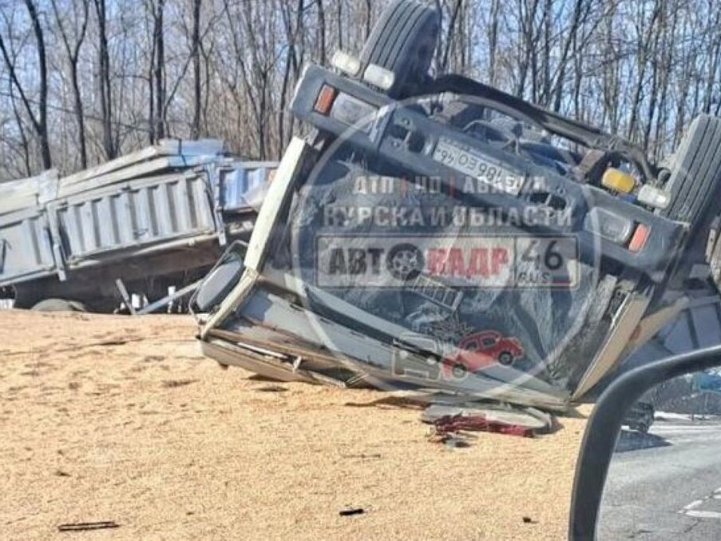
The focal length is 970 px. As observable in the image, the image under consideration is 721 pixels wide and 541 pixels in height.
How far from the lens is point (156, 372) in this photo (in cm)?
802

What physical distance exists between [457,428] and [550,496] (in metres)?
1.44

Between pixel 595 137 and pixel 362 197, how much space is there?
175 centimetres

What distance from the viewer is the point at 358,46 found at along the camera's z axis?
84.4 ft

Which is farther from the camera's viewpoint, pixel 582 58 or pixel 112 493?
pixel 582 58

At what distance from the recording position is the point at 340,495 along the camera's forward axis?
4726mm

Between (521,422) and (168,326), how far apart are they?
628 centimetres

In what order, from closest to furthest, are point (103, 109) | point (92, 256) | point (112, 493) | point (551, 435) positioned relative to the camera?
point (112, 493)
point (551, 435)
point (92, 256)
point (103, 109)

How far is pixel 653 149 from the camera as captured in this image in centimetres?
2839

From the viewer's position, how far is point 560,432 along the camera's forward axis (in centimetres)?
622

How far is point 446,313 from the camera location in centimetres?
638

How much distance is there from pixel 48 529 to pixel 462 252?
325 cm

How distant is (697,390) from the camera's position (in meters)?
1.98

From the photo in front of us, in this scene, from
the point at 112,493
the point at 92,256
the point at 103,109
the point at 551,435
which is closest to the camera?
the point at 112,493

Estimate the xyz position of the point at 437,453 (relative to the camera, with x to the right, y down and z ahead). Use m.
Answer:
(0.45, 1.06, 5.64)

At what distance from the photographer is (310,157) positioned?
645 centimetres

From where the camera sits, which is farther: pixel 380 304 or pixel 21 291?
pixel 21 291

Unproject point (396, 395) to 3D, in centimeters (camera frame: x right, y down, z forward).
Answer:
(26, 89, 694)

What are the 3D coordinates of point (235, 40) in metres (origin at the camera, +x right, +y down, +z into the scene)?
(-3.59, -6.59, 27.86)

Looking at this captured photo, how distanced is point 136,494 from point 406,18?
3.82 m

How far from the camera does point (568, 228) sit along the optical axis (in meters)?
6.06

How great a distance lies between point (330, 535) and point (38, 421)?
9.58 feet

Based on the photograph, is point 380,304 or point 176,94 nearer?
point 380,304
